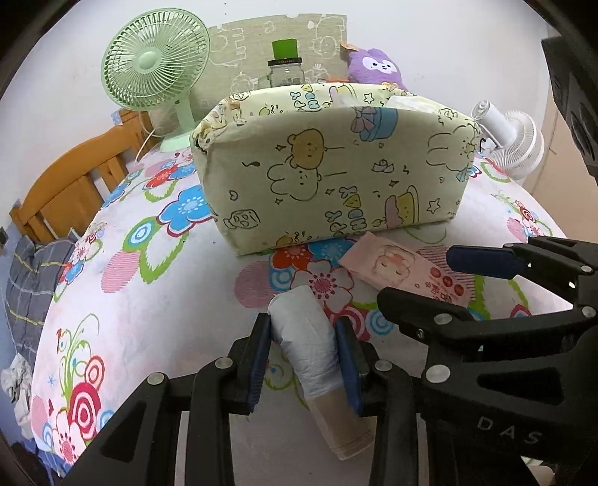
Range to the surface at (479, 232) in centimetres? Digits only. 16.9
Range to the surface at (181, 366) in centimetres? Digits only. 11.9
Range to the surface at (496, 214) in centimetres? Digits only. 18.6
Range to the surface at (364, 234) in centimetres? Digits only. 17.4
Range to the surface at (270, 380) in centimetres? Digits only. 11.4
